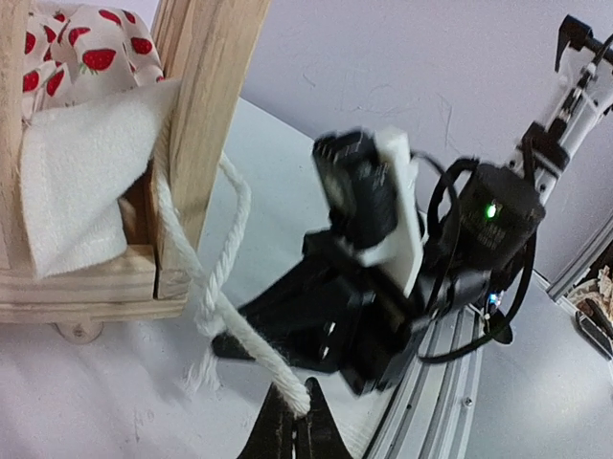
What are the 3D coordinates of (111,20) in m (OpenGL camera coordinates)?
(-0.105, 0.114, -0.138)

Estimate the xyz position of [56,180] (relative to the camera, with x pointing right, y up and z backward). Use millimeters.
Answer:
(-76, 14, -83)

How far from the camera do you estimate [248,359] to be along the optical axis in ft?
0.570

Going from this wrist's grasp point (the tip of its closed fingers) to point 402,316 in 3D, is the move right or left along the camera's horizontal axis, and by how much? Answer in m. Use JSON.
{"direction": "right", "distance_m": 0.055}

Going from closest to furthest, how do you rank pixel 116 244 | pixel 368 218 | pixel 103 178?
pixel 103 178, pixel 116 244, pixel 368 218

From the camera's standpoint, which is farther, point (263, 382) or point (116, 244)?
point (263, 382)

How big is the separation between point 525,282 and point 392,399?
0.158 meters

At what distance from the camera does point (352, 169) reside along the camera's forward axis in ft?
0.434

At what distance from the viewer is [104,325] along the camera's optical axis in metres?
0.220

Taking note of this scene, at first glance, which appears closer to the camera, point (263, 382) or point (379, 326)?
point (379, 326)

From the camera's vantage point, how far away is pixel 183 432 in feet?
0.603

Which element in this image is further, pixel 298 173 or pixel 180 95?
pixel 298 173

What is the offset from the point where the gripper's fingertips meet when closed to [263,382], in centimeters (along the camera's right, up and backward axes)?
(-2.7, -7.4, -14.8)

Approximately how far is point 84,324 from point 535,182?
35.9 centimetres

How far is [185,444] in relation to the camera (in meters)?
0.177

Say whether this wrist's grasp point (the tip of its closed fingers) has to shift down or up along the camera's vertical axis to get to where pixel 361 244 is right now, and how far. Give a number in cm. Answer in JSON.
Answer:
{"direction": "up", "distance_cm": 4.3}

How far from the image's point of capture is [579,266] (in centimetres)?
51.6

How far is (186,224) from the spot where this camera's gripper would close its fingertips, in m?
0.079

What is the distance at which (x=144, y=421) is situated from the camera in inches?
7.01

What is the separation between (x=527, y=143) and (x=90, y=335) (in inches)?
14.74

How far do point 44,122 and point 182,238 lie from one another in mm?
72

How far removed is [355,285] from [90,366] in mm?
196

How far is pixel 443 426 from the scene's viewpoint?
9.77 inches

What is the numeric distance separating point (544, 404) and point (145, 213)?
0.499 meters

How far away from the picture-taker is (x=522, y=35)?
1.504ft

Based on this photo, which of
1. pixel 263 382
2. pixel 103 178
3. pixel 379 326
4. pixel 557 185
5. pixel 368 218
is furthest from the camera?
pixel 557 185

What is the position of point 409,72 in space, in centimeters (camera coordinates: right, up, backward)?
(23.1, 31.8, -60.7)
